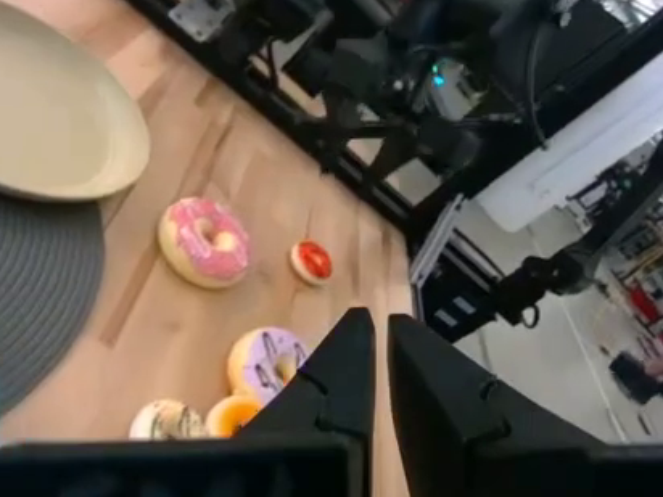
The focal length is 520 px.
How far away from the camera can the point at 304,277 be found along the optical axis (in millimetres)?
514

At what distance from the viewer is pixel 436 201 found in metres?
0.722

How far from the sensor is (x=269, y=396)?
35.5 cm

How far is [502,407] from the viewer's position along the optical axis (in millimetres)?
66

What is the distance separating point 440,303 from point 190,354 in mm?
490

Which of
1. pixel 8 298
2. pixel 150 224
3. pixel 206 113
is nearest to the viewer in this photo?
pixel 8 298

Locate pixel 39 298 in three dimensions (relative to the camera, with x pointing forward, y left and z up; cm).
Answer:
(30.5, 17.1, -2.9)

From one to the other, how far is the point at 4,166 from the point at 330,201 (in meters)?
0.393

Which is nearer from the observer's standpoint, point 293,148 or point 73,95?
point 73,95

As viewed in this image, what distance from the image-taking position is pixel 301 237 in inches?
22.25

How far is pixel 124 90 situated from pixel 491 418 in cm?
47.6

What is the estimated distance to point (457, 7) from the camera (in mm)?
427

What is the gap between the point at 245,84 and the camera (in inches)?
25.89

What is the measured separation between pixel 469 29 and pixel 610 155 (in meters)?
3.311

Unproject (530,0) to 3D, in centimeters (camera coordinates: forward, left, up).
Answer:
(39.7, -15.4, 19.2)

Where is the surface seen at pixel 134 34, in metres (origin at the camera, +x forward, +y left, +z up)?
(0.568, 0.215, 0.234)

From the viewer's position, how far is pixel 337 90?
462 mm

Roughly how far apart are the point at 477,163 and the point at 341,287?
9.68 inches

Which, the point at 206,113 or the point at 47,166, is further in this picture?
the point at 206,113

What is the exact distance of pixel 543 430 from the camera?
6.0 centimetres

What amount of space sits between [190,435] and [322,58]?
1.117 ft

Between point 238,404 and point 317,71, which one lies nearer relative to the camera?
point 238,404

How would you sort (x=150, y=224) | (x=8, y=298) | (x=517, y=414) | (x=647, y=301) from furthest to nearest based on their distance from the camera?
(x=647, y=301), (x=150, y=224), (x=8, y=298), (x=517, y=414)
